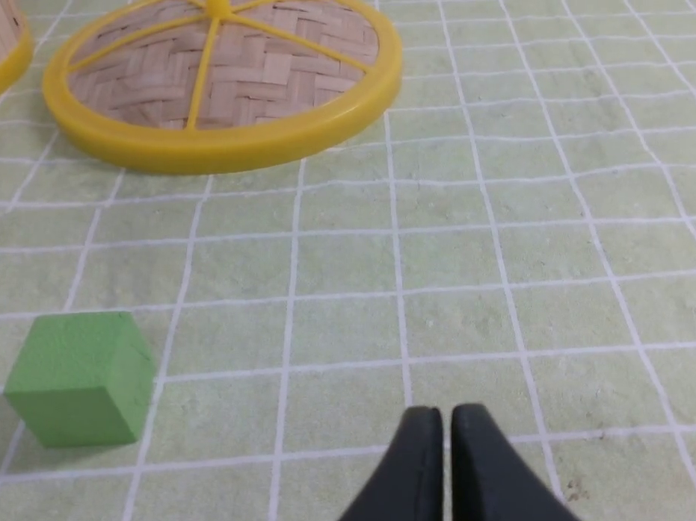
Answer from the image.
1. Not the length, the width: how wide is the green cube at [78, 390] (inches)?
Something like 2.0 in.
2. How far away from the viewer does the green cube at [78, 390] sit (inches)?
The depth is 8.9 in.
